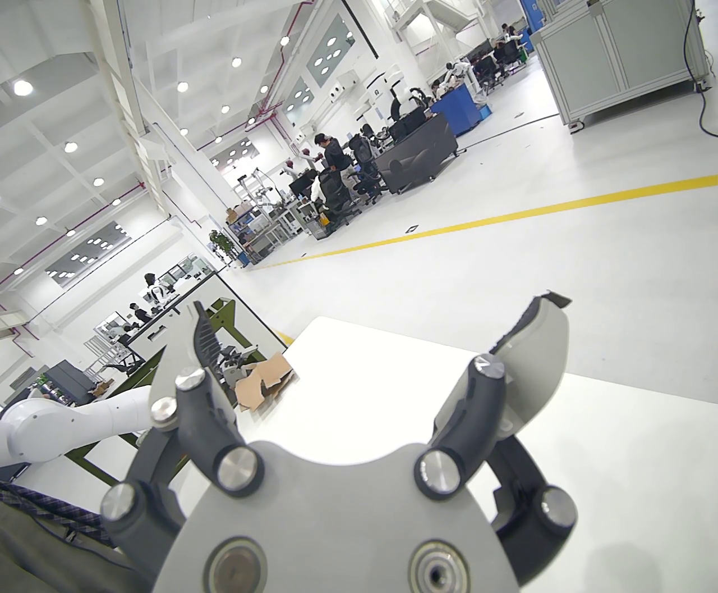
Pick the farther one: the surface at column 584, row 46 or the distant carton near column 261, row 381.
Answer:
the surface at column 584, row 46
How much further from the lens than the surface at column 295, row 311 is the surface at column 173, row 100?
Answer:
2.20 m
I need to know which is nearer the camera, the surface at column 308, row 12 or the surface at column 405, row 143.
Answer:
the surface at column 405, row 143
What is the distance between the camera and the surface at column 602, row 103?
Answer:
1.82 m
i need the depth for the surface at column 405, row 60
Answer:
4.55 m
